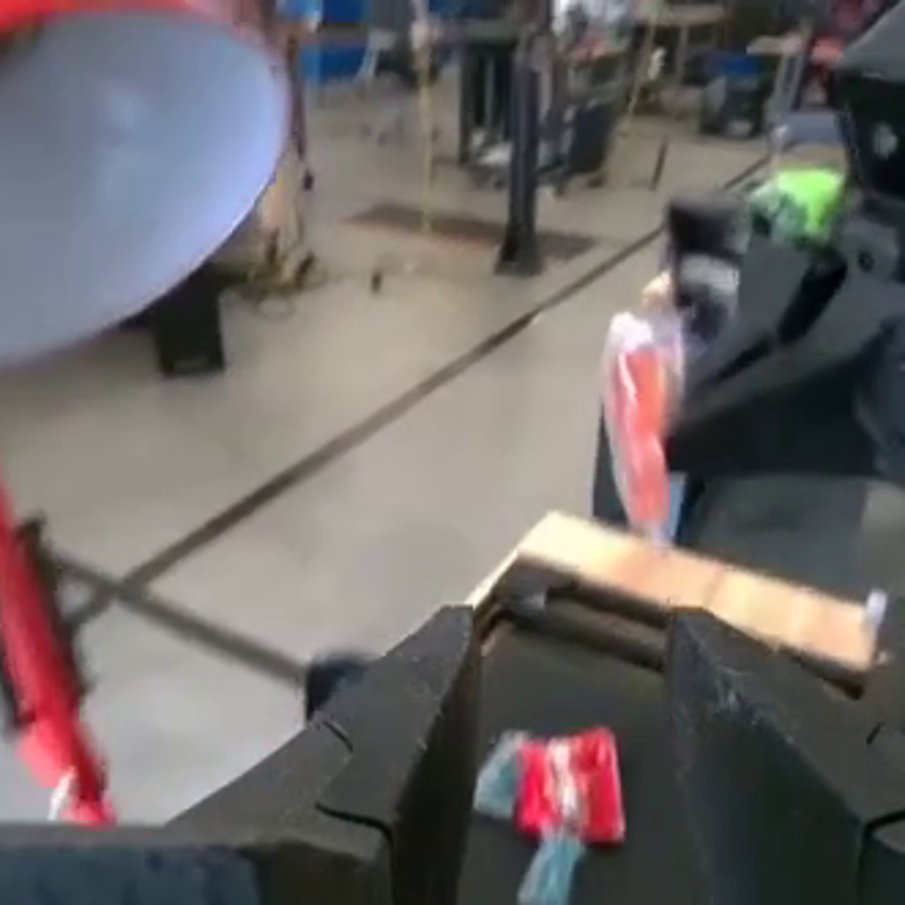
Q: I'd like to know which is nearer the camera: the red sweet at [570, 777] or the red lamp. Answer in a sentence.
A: The red lamp is closest.
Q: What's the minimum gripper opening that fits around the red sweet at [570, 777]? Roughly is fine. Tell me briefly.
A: Something like 0.07 meters.
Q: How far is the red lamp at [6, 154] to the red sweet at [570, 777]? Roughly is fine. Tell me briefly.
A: Close to 0.52 meters.
